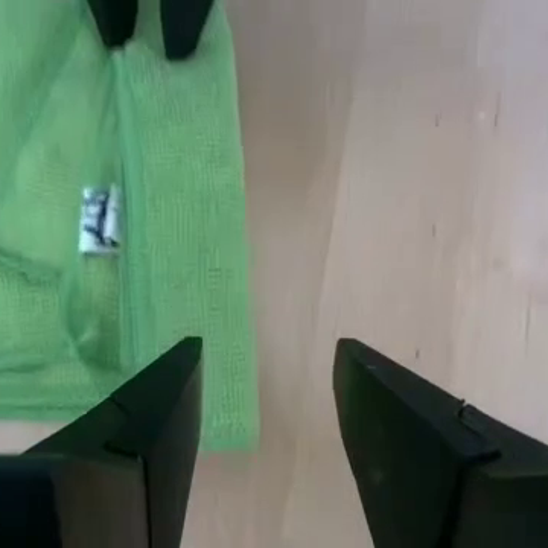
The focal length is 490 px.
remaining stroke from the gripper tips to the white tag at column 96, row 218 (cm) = 6
